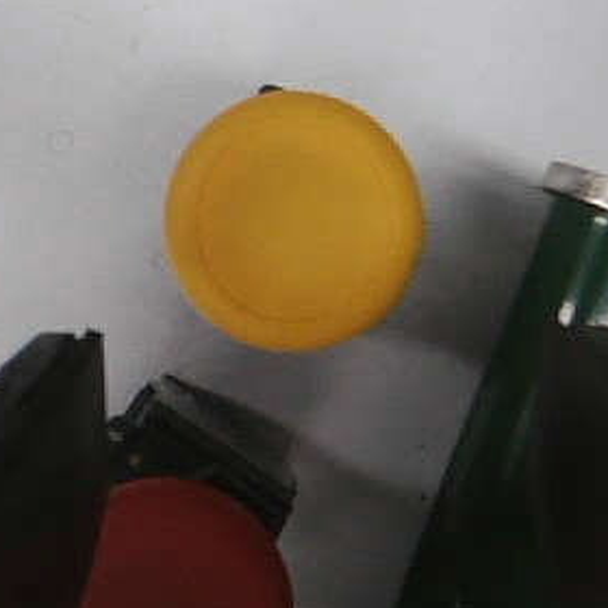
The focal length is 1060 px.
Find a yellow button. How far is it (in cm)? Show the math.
Location: (296, 203)
Endpoints: (166, 220), (424, 220)
Apparent size = 424 - 166 = 258 px
Physical size ≈ 3.8 cm
Depth = focal length * physical size / apparent size = 1060 * 3.8 / 258 = 15.6 cm
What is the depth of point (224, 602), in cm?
15.3
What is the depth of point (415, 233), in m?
0.158
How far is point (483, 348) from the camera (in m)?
0.232
